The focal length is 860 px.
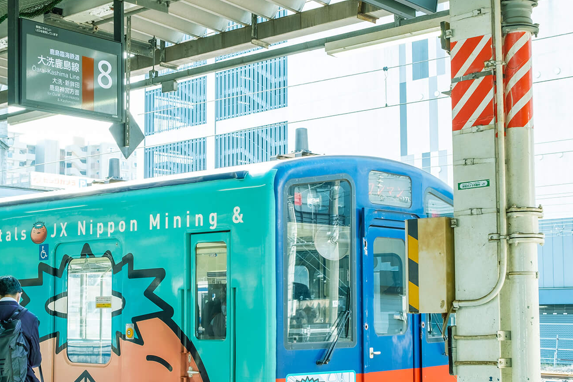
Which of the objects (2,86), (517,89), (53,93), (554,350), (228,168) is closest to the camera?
(517,89)

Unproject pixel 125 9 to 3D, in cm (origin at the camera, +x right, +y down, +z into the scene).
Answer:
(-173, -195, 939)

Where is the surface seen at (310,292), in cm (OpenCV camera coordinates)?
(19, 79, 673)

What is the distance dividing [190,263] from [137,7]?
3.49 m

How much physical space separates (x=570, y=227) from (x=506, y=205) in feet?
91.7

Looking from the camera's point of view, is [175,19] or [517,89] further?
[175,19]

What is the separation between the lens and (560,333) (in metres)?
31.0

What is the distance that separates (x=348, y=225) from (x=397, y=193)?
710 millimetres

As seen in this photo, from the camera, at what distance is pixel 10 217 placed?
8.81m

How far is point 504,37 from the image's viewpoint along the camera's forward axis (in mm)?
4759

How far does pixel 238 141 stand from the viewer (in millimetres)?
72750

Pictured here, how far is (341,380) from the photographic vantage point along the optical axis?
6.74m

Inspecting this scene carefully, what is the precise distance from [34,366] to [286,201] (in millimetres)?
2332

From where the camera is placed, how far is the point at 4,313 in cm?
656

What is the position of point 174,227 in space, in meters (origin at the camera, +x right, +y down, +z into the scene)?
(-0.94, 0.30, 7.23)

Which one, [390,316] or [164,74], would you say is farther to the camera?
[164,74]

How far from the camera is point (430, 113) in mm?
35082

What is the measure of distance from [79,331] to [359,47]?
397 cm

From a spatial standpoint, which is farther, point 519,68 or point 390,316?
point 390,316

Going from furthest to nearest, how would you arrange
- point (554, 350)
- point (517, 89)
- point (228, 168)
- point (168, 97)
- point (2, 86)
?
1. point (168, 97)
2. point (554, 350)
3. point (2, 86)
4. point (228, 168)
5. point (517, 89)

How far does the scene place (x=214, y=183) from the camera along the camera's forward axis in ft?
22.8

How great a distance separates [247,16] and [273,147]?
56.6m

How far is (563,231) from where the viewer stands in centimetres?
3112
